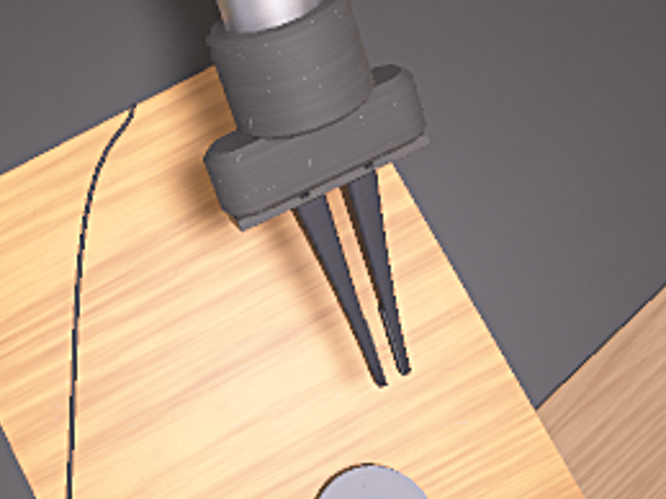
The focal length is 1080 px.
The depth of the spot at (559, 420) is 53.6 inches.
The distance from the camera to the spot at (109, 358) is 25.4 inches.
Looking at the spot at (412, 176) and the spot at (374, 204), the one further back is the spot at (412, 176).
